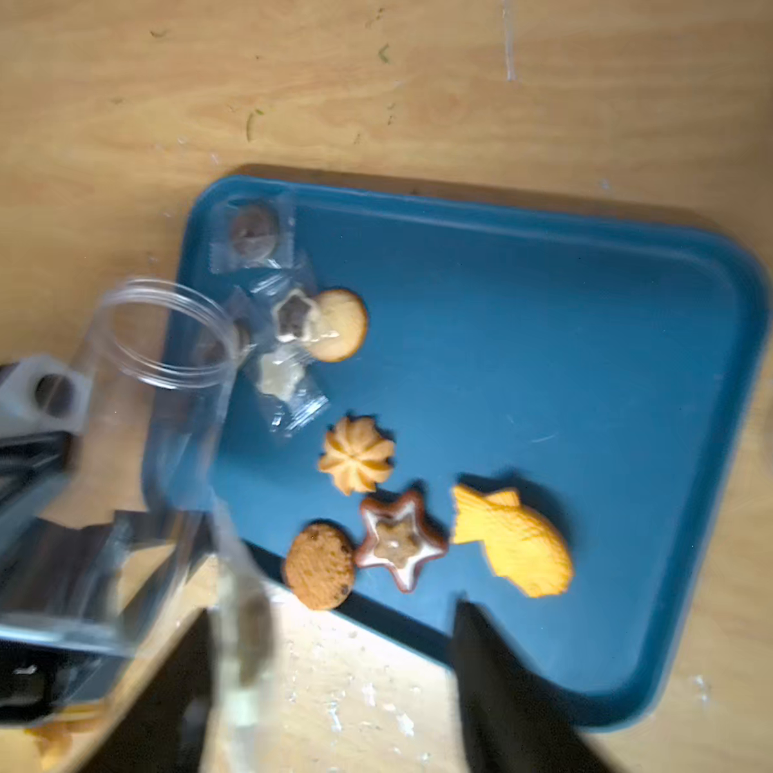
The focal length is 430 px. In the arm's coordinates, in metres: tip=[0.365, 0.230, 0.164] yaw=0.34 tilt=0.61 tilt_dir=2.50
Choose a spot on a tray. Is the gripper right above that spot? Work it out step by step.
Tray: at (572, 301)
Where the gripper would land: (431, 492)
Gap right in the image ≈ 0.069 m
Gap up in the image ≈ 0.093 m
Image right, in the arm's axes = (cos(yaw), sin(yaw)) = (cos(0.34), sin(0.34)) = (0.943, 0.333)
Image up, in the arm's axes = (-sin(yaw), cos(yaw)) = (-0.333, 0.943)
Move = gap right × image right + gap up × image up = 0.069 × (0.943, 0.333) + 0.093 × (-0.333, 0.943) = (0.034, 0.111) m
Goal = tip + move = (0.365, 0.230) + (0.034, 0.111) = (0.399, 0.341) m
Length of the move = √(0.034² + 0.111²) = 0.116 m
Lined up (within 0.02 m)? 0.116 ≥ 0.02, so no
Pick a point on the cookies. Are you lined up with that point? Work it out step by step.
Cookies: at (401, 539)
Where the gripper would land: (431, 492)
Gap right in the image ≈ -0.012 m
Gap up in the image ≈ -0.020 m
Image right, in the arm's axes = (cos(yaw), sin(yaw)) = (cos(0.34), sin(0.34)) = (0.943, 0.333)
Image up, in the arm's axes = (-sin(yaw), cos(yaw)) = (-0.333, 0.943)
Move = gap right × image right + gap up × image up = -0.012 × (0.943, 0.333) + (-0.020) × (-0.333, 0.943) = (-0.005, -0.023) m
Goal = tip + move = (0.365, 0.230) + (-0.005, -0.023) = (0.360, 0.207) m
Length of the move = √((-0.005)² + (-0.023)²) = 0.024 m
Lined up (within 0.02 m)? 0.024 ≥ 0.02, so no
